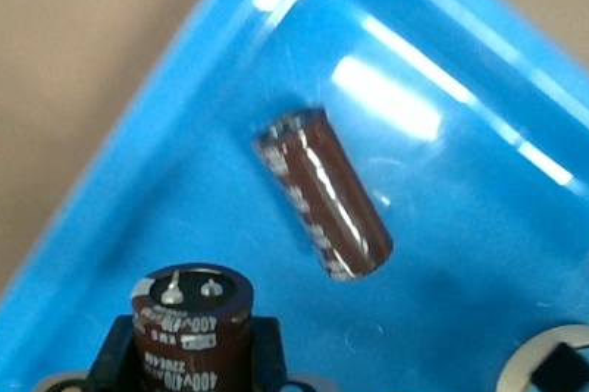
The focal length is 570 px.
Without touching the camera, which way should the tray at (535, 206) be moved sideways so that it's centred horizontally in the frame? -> left
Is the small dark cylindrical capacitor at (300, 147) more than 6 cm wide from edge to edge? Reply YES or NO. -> NO
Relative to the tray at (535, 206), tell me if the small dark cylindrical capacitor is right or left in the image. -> left
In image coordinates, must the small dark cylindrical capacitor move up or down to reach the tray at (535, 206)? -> down
